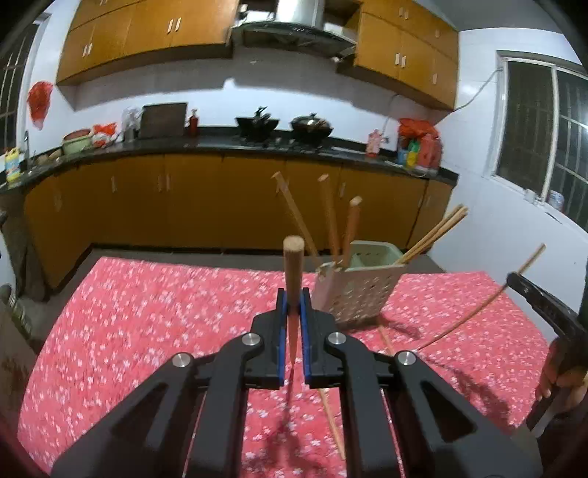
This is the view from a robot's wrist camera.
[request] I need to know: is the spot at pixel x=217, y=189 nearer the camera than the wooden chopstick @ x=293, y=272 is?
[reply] No.
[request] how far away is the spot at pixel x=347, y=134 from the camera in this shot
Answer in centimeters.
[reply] 180.1cm.
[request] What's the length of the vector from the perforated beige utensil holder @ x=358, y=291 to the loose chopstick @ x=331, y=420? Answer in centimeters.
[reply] 18.7cm.
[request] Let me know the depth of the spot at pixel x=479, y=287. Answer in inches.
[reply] 20.7in.
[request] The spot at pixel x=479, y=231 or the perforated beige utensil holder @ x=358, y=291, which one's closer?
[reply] The perforated beige utensil holder @ x=358, y=291.
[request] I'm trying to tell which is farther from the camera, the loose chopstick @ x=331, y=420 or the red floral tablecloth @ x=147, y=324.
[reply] The red floral tablecloth.
